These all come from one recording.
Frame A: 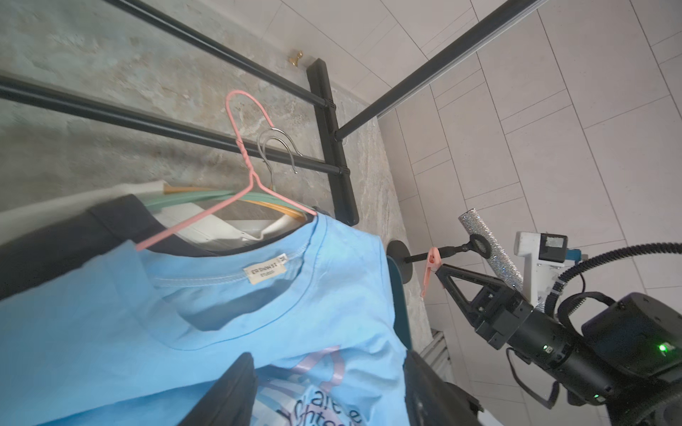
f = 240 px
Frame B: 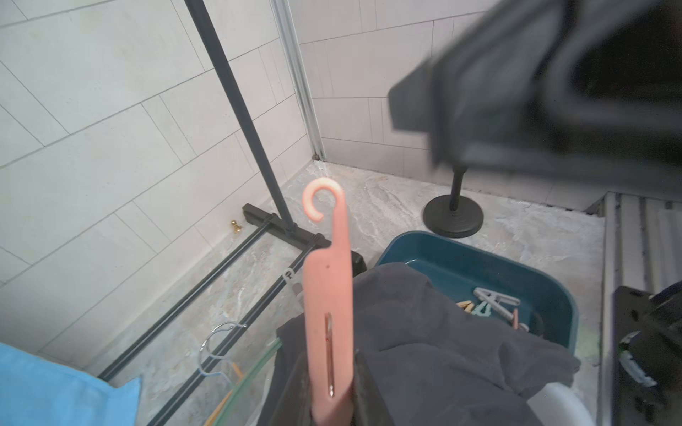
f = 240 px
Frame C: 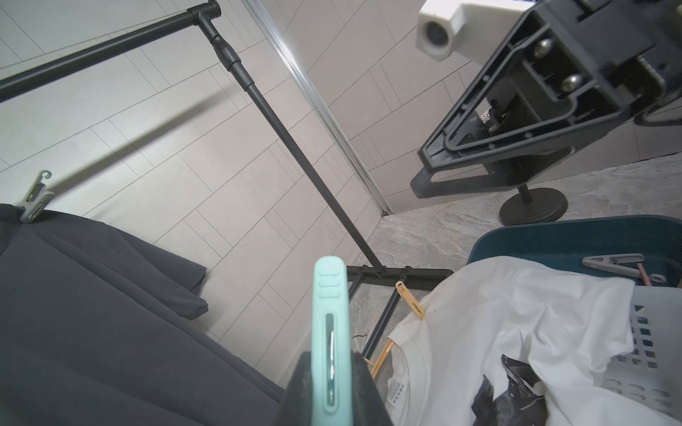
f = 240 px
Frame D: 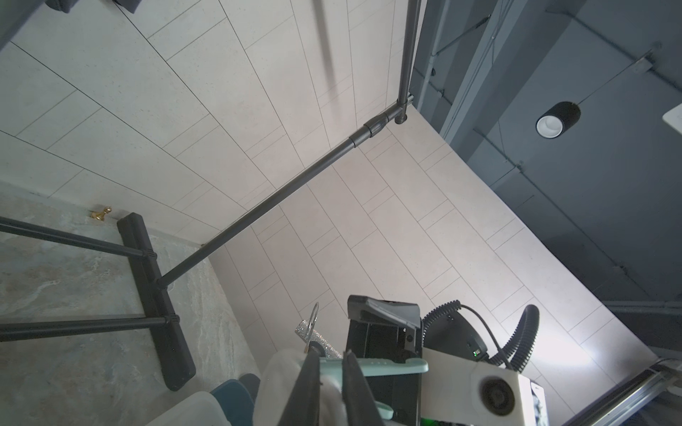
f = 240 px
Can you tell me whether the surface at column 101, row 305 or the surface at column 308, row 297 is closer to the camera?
The surface at column 101, row 305.
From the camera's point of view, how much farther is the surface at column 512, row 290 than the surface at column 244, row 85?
21.6 cm.
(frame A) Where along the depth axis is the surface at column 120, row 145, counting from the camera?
27.7 cm.
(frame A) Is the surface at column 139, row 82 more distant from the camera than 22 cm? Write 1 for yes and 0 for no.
1
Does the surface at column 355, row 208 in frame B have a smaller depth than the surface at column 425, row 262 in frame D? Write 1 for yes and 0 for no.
1
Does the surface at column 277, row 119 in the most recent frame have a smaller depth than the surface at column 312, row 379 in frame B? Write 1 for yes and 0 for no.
0
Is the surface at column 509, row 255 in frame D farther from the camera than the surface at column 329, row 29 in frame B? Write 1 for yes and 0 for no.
1
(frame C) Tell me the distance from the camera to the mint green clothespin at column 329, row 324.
9.0 cm.
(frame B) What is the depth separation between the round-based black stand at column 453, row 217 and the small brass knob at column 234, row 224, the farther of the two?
16.0 cm.
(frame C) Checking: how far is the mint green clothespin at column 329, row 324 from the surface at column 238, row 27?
88.7 cm.
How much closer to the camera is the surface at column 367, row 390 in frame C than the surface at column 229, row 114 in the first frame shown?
31.0 cm.
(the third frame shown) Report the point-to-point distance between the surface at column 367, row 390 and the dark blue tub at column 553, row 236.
49.5 cm.
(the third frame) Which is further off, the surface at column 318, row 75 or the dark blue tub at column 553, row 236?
The surface at column 318, row 75.
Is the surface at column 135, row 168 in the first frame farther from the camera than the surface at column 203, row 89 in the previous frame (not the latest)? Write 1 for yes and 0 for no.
0
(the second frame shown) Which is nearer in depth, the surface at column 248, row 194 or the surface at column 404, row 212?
The surface at column 404, row 212.
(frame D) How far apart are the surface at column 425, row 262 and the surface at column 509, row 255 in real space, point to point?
25.9 cm.
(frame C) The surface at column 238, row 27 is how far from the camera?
70.5 cm.
